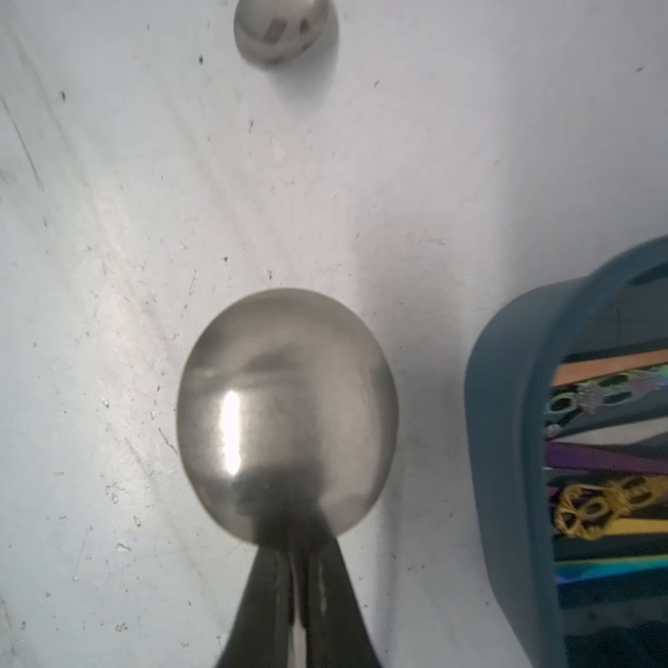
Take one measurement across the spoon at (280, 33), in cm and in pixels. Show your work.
Real span: about 3.6 cm
Endpoints: (234, 33), (323, 33)
Span in pixels = 323 - 234 = 89 px
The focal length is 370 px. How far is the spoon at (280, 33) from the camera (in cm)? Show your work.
Distance = focal length * real span / span in pixels = 370 * 3.6 / 89 = 15.0 cm
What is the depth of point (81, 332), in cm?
16.2
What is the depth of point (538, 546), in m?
0.097
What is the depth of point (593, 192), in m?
0.154
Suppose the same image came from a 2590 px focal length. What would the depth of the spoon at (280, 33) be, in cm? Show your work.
Distance = focal length * real span / span in pixels = 2590 * 3.6 / 89 = 104.8 cm
